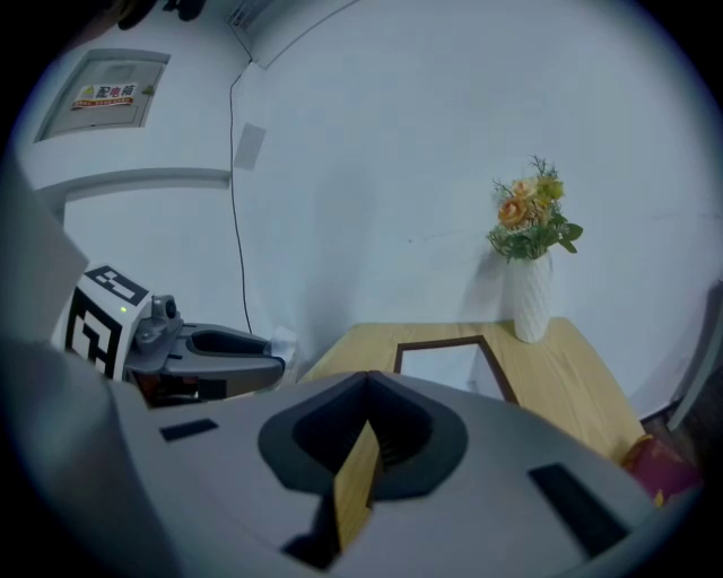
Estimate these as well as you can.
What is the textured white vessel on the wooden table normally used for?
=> It is a vase, which is normally used for holding and displaying flowers.
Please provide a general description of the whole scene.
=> A grey gripper occupies the foreground, facing a light wooden table set against a plain white wall. A white vase of flowers and a dark-framed rectangular object are on the table. To the left, there is another gripper with black-and-white markers, and a panel with a Chinese label is on the wall above it.
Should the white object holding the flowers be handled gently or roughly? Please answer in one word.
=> Gently
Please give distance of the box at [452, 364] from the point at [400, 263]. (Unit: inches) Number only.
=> 10.9
